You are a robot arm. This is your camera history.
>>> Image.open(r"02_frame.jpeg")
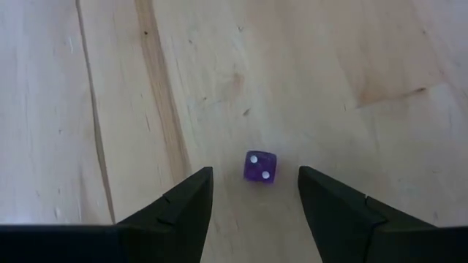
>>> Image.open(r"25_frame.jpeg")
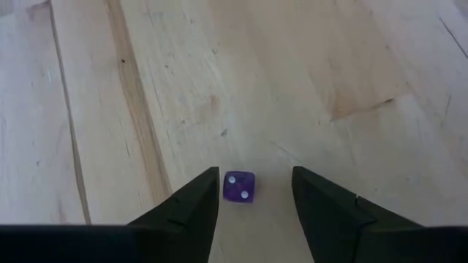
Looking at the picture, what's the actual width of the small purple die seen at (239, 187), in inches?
Around 0.5 inches, I'd say.
